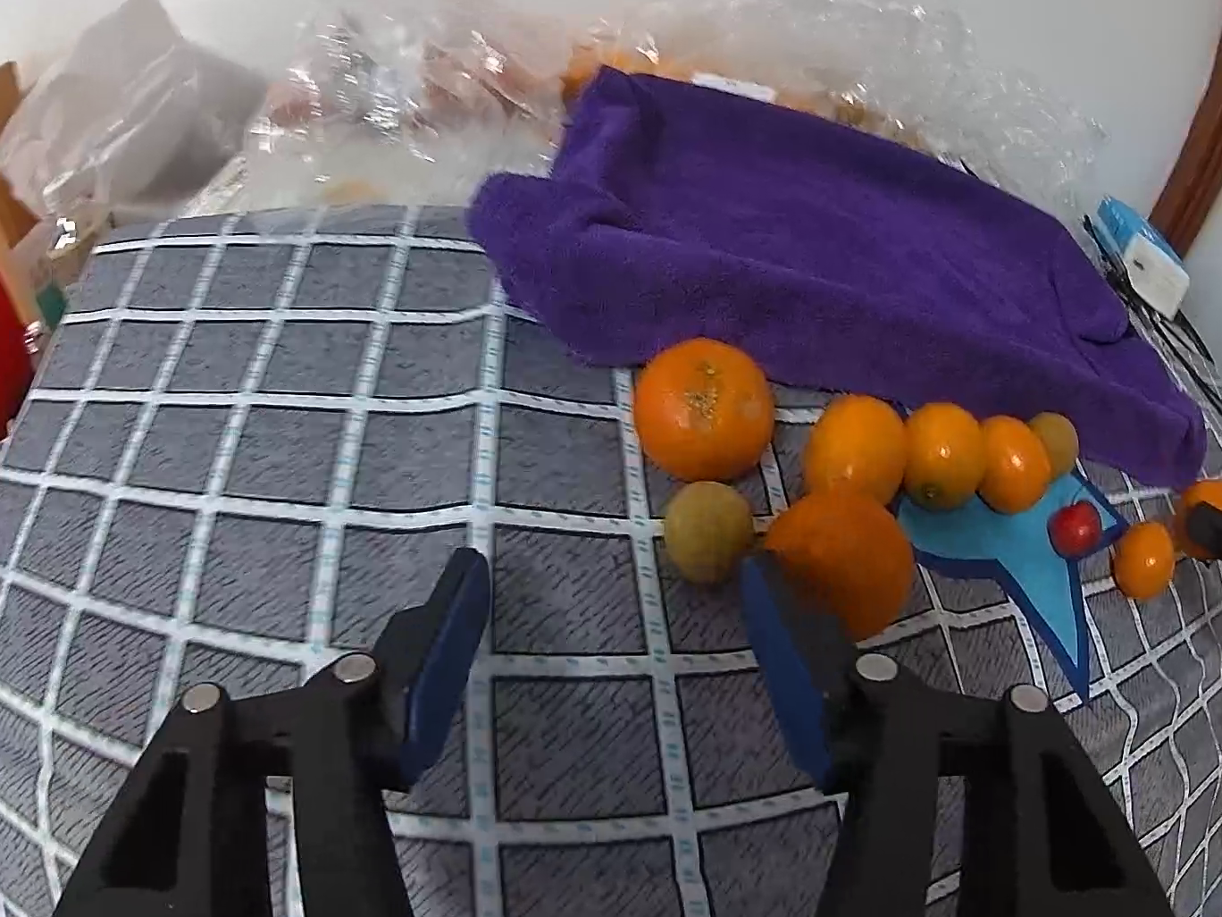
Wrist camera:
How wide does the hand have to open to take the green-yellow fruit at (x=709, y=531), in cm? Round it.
2 cm.
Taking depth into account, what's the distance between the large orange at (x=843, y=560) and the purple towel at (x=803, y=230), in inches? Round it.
7 in.
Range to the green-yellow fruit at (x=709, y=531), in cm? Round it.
13 cm.
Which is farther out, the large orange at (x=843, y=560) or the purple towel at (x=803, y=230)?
The purple towel.
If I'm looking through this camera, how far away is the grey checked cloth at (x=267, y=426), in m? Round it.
0.15 m.
